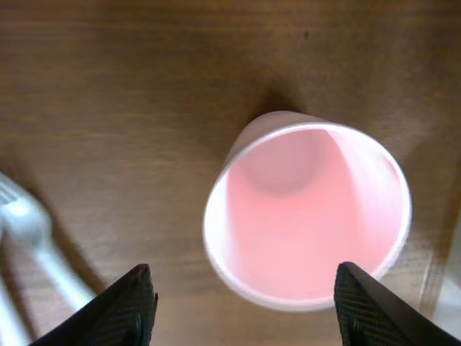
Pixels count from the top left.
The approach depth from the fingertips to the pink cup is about 10 centimetres.
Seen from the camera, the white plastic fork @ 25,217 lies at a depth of 21 centimetres.
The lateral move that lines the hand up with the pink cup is 4 centimetres to the right.
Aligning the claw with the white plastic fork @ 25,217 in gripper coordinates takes 14 centimetres to the left and 5 centimetres down.
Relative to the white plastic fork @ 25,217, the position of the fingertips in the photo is lower.
